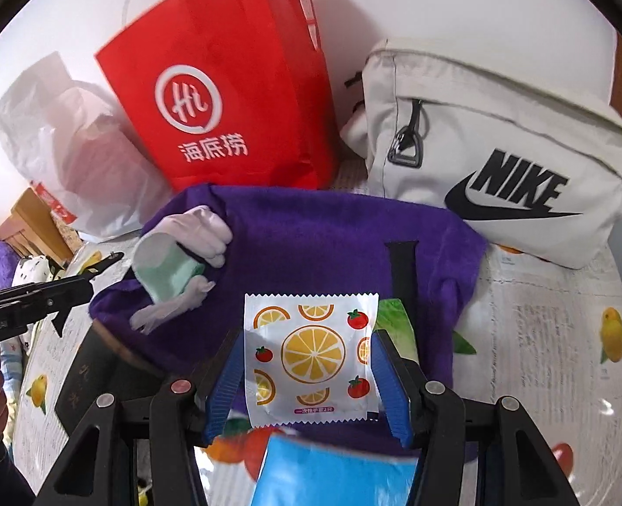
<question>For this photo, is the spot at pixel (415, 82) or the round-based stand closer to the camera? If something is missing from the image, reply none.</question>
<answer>none</answer>
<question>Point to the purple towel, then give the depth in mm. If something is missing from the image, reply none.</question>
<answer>(316, 249), 265 millimeters</answer>
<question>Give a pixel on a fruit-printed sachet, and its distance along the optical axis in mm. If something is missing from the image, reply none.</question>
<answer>(311, 356), 114 millimeters</answer>
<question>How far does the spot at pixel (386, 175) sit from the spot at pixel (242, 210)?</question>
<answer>approximately 169 millimeters</answer>
